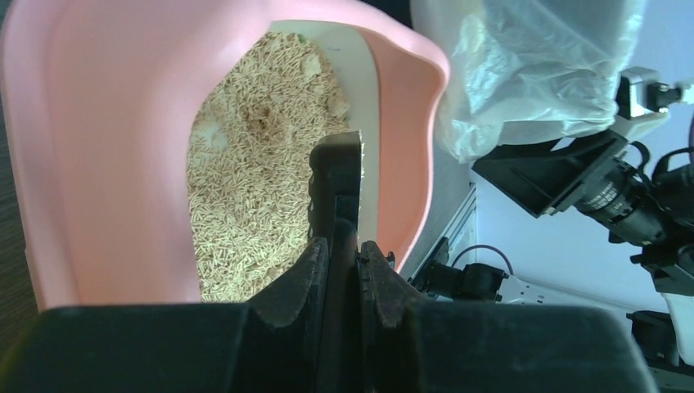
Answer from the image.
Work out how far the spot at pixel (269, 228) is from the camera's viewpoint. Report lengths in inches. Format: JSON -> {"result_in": 13.3}
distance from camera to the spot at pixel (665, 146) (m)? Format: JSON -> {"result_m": 0.655}
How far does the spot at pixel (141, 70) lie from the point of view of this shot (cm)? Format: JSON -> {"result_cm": 11.8}
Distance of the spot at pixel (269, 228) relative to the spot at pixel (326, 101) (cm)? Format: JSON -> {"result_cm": 13.6}
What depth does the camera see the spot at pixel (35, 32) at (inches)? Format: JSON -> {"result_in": 5.2}
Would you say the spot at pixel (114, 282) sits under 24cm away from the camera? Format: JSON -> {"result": true}
